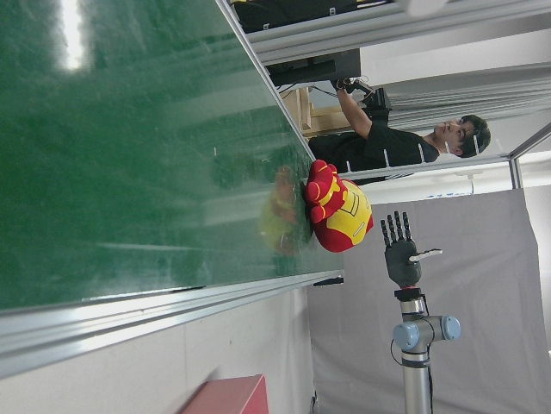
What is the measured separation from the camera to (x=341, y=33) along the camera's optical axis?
2.129 feet

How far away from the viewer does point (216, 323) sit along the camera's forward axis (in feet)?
2.59

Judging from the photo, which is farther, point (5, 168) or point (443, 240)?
point (443, 240)

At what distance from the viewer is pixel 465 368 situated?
1585 millimetres

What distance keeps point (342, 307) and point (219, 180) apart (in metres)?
1.55

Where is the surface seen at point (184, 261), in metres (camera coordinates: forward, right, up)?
(0.239, -0.055, -0.033)

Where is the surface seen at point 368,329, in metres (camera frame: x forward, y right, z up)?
(1.712, 0.393, -0.530)

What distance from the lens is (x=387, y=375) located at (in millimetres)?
1668

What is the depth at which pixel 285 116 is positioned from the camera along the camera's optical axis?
656mm

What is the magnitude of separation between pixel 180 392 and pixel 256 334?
409 mm

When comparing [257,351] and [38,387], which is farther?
[257,351]

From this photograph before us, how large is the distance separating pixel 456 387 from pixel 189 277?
1.69m

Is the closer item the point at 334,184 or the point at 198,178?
the point at 198,178

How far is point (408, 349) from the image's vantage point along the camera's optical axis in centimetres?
120.4

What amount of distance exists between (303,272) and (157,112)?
0.48 meters

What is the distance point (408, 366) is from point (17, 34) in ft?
4.24

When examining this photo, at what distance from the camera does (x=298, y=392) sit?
1413 millimetres

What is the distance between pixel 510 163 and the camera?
169.2 cm

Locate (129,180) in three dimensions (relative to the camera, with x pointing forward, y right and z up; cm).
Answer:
(19.2, -7.1, 1.3)

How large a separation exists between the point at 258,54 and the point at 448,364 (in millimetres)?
1476

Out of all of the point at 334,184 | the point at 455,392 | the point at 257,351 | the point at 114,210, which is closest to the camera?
the point at 114,210

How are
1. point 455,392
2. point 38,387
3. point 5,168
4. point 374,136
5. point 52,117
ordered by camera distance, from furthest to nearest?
point 374,136
point 455,392
point 38,387
point 52,117
point 5,168

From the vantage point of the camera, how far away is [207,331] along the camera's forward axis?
0.74 meters
